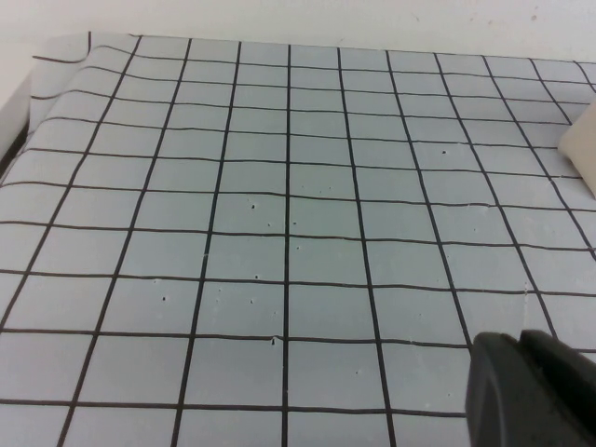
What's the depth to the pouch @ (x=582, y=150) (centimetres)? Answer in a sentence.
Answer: Seen from the camera, the pouch @ (x=582, y=150) lies at a depth of 41.8 centimetres.
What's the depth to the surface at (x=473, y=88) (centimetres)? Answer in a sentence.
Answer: Seen from the camera, the surface at (x=473, y=88) lies at a depth of 52.1 centimetres.
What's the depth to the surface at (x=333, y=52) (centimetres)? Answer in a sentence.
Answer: Seen from the camera, the surface at (x=333, y=52) lies at a depth of 56.0 centimetres.
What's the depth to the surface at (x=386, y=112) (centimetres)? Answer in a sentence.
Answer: Seen from the camera, the surface at (x=386, y=112) lies at a depth of 48.1 centimetres.
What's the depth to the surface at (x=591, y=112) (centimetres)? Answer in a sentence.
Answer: Seen from the camera, the surface at (x=591, y=112) lies at a depth of 40.7 centimetres.
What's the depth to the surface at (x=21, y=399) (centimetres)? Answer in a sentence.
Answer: Seen from the camera, the surface at (x=21, y=399) lies at a depth of 26.3 centimetres.
